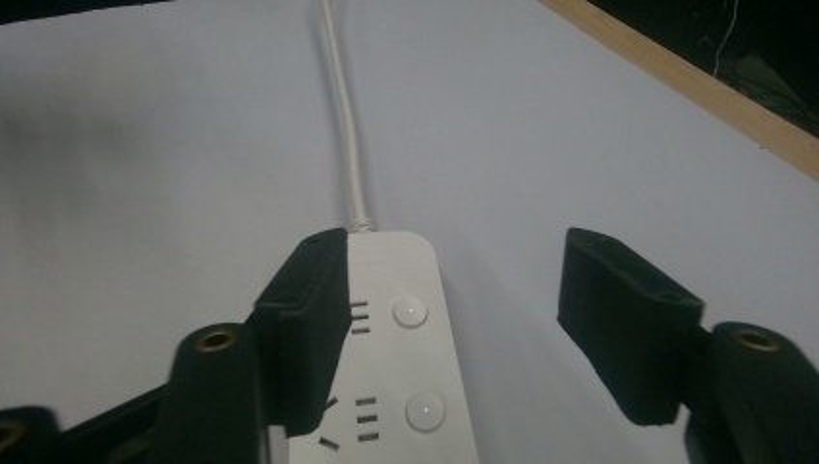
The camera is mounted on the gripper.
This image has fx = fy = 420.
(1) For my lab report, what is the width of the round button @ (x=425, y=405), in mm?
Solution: 15
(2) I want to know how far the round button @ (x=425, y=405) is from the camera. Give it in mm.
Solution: 160
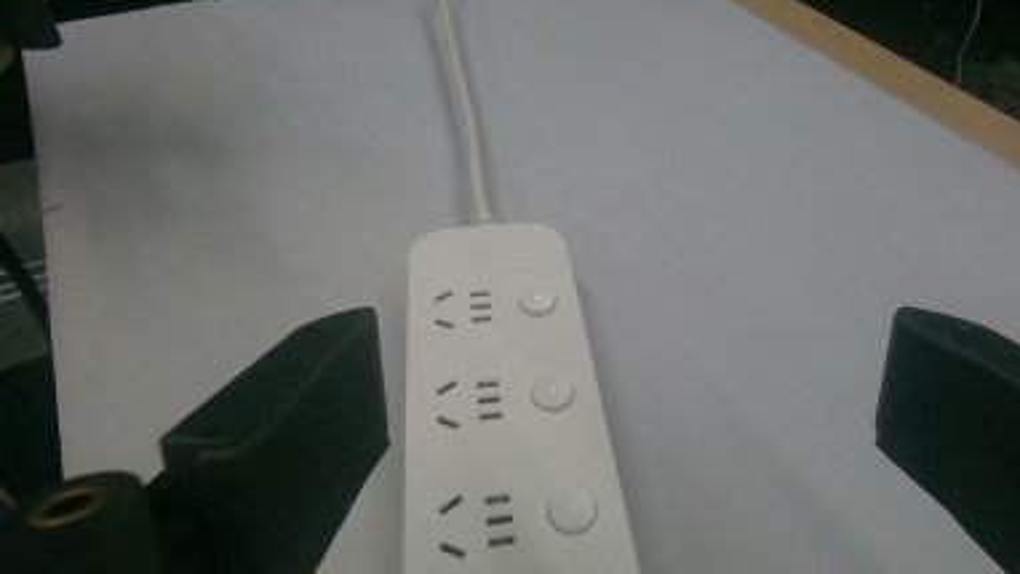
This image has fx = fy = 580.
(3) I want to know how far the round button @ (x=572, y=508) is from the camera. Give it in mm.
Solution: 177
